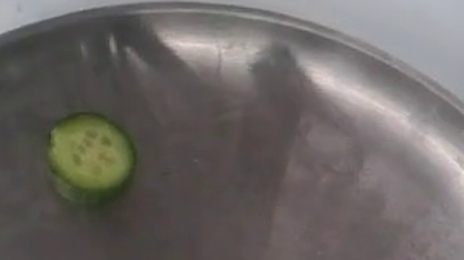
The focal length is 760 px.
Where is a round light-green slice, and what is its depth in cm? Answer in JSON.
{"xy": [90, 159], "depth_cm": 22.3}
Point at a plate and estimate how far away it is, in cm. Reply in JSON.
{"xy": [410, 176], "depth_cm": 26.3}
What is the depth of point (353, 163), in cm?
26.0
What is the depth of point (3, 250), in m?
0.219
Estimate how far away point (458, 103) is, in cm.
26.4
